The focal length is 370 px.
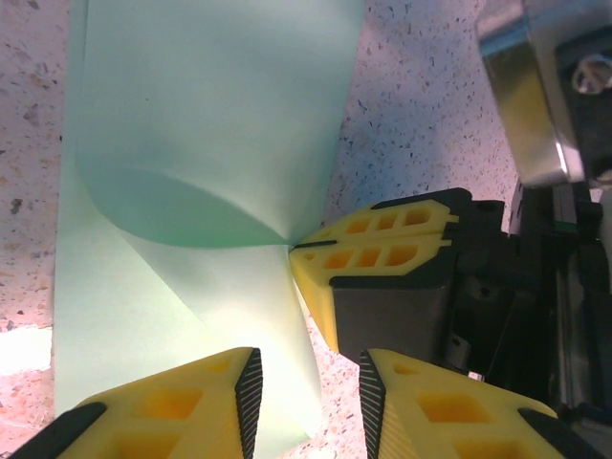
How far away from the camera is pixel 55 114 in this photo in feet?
0.328

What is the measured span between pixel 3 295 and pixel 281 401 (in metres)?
0.121

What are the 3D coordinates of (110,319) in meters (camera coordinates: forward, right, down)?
(0.121, -0.064, 0.030)

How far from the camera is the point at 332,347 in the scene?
13.8 cm

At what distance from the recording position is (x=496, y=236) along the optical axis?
0.352 feet

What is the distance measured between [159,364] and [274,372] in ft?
0.179

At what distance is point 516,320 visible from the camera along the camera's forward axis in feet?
0.316

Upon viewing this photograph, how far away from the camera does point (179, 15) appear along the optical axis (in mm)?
112

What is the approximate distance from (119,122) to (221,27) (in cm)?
4.5

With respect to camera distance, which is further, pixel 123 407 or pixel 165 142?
pixel 165 142

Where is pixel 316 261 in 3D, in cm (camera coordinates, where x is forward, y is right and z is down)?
(13.8, 0.4, 1.2)

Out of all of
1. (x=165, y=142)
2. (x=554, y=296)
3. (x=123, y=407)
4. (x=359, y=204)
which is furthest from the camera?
(x=359, y=204)

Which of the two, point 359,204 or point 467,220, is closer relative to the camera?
point 467,220

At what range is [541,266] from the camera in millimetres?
94

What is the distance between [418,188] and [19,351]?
0.179 meters

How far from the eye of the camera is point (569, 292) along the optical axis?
0.094m

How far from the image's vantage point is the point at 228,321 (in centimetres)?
14.8

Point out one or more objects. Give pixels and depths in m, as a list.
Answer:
- paper (192, 115): 0.121 m
